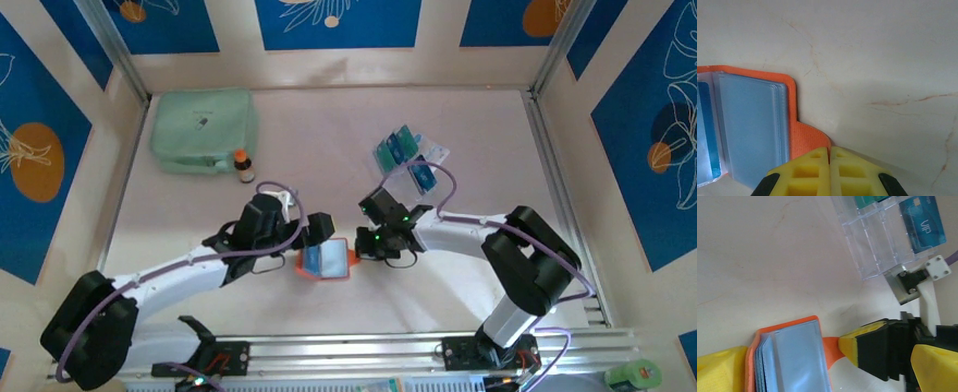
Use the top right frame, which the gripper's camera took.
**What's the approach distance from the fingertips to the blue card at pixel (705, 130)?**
Approximately 0.029 metres

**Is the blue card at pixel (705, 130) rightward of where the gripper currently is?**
No

